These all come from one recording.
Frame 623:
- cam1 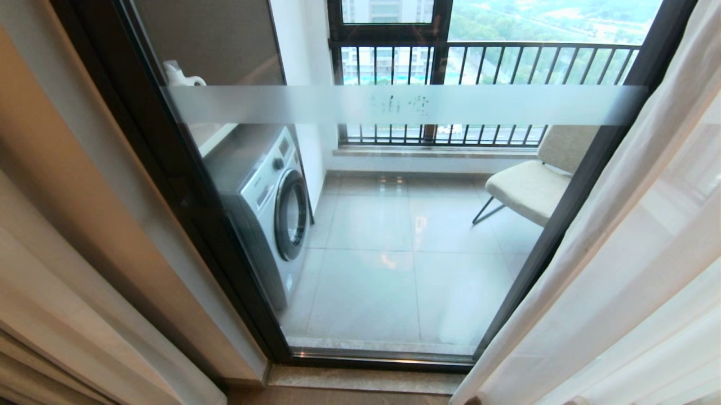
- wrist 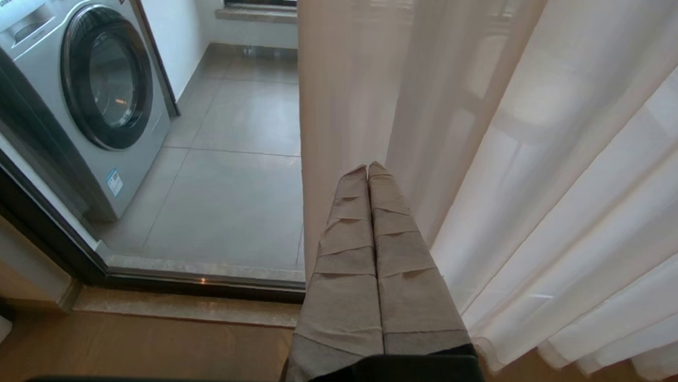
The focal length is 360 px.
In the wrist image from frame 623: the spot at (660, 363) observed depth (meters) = 1.1
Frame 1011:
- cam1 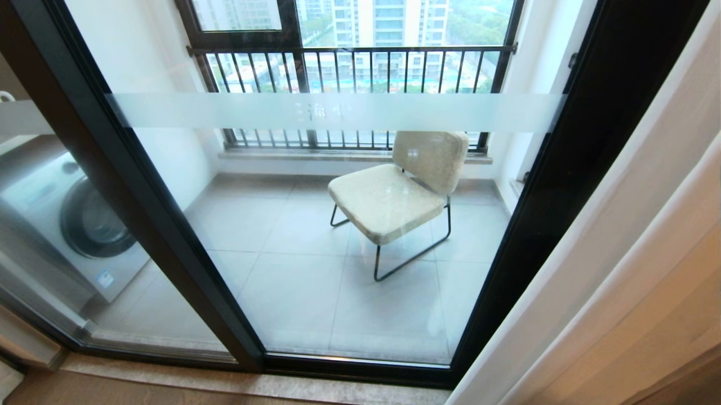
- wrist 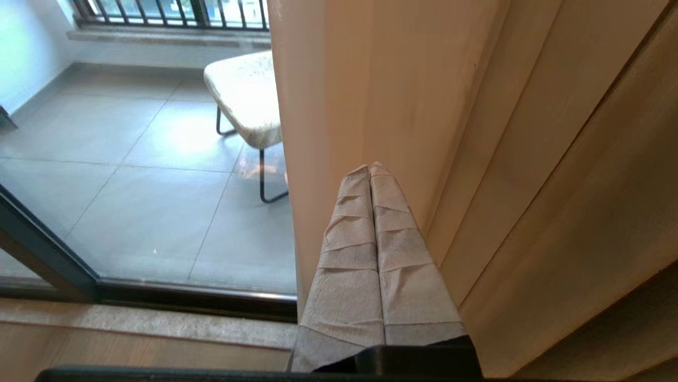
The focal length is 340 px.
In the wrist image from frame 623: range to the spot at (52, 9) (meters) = 1.0
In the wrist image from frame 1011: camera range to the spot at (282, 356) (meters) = 1.1
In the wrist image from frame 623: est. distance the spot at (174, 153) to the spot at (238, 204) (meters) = 0.4
